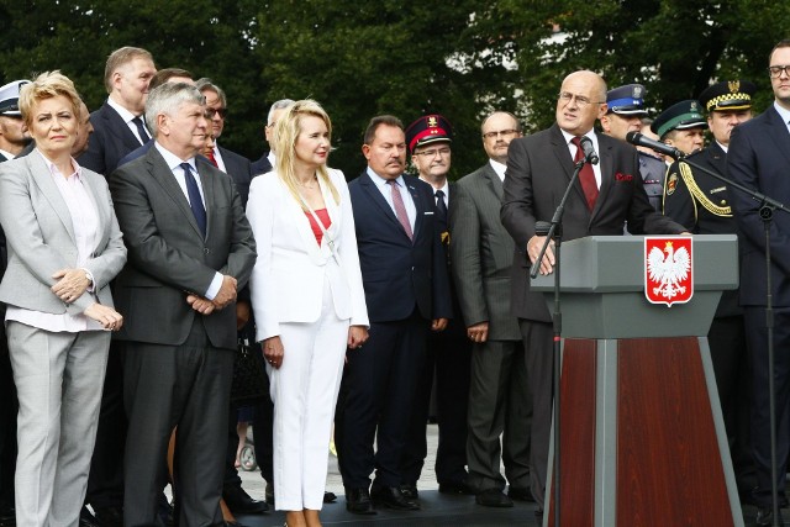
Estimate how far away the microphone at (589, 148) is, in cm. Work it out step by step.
Edges: (584, 135), (594, 165)
Real span across the view ≈ 13.1 cm
Apparent span = √((594 - 584)² + (165 - 135)²) = 32 px
Focal length ≈ 2070 px
Distance = focal length · real span / apparent span = 2070 · 13.1 / 32 = 847.4 cm
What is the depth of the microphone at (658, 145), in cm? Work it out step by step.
Edges: (626, 135), (684, 155)
Real span across the view ≈ 27.2 cm
Apparent span = √((684 - 626)² + (155 - 135)²) = 61 px
Distance = focal length · real span / apparent span = 2070 · 27.2 / 61 = 923.0 cm
